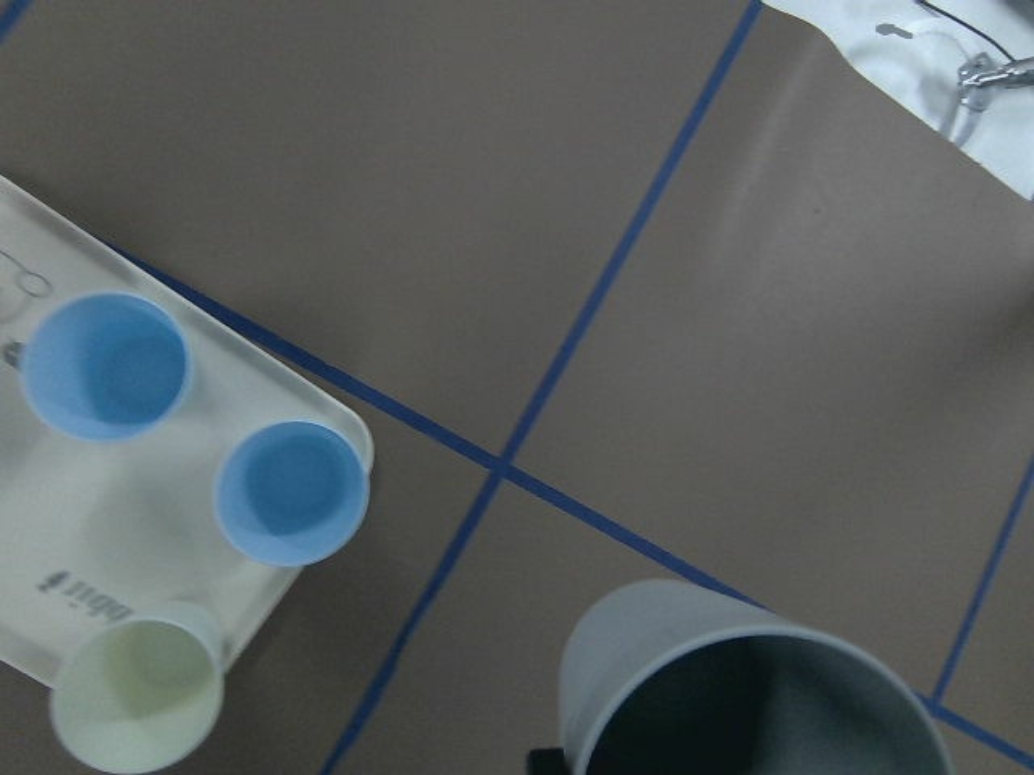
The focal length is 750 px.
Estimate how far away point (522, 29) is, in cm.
51.8
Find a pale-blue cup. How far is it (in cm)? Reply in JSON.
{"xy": [293, 485], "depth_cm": 46.4}
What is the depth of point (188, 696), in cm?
44.4
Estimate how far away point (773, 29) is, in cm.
56.1
